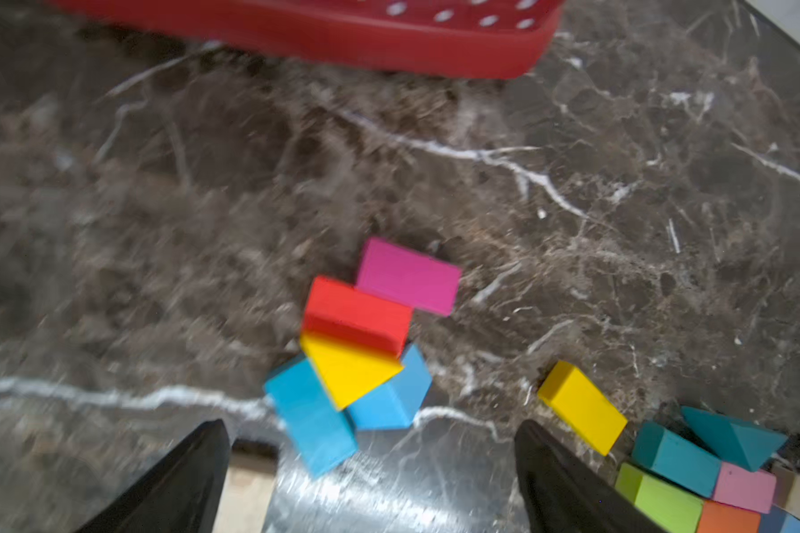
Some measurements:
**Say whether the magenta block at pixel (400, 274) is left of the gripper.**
no

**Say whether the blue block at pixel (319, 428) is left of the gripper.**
yes

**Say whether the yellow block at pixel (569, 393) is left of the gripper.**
no

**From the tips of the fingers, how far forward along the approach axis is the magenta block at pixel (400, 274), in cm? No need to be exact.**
Moving straight along its axis, the tool tip reaches the level of the magenta block at pixel (400, 274) after 9 cm.

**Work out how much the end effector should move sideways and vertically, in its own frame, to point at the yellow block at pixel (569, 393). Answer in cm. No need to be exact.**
The sideways and vertical offset from the gripper's axis to the yellow block at pixel (569, 393) is 13 cm to the right and 7 cm down.

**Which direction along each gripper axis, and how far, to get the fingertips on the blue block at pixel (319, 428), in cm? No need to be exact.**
Measured from the fingertips in the gripper's own frame, the blue block at pixel (319, 428) lies 3 cm to the left, 6 cm down and 5 cm forward.

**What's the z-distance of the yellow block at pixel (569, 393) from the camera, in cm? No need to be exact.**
The z-distance from the camera to the yellow block at pixel (569, 393) is 20 cm.

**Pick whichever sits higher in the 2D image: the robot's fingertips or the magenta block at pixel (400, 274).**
The magenta block at pixel (400, 274) is higher in the 2D image.

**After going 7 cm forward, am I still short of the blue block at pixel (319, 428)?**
no

